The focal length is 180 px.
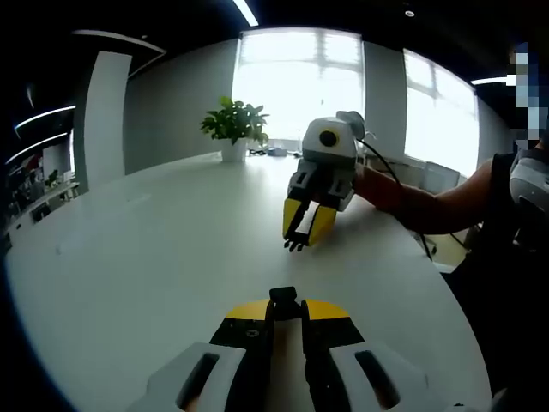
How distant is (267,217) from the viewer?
284 mm

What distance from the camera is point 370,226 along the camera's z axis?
0.886ft

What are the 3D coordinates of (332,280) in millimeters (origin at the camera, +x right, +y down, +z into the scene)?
(47, 60, 160)

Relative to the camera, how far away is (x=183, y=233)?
0.729ft

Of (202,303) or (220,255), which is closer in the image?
(202,303)

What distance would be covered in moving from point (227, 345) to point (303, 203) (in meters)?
0.180

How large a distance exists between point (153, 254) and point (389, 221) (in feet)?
1.221

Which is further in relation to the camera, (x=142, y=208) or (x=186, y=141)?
(x=186, y=141)

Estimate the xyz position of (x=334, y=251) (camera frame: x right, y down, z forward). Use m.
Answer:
(0.061, 0.041, 0.204)

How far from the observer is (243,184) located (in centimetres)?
46.7

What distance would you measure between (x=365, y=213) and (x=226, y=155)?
78.6 centimetres

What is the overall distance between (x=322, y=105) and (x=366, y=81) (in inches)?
28.15

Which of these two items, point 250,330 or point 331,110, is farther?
point 331,110

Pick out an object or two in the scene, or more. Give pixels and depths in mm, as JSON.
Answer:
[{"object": "white counter", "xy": [129, 257], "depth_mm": 159}]

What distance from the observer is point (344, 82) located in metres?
1.770

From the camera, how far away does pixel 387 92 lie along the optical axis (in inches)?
64.94

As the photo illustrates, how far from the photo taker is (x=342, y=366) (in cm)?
4.4

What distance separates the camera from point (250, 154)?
124.6cm
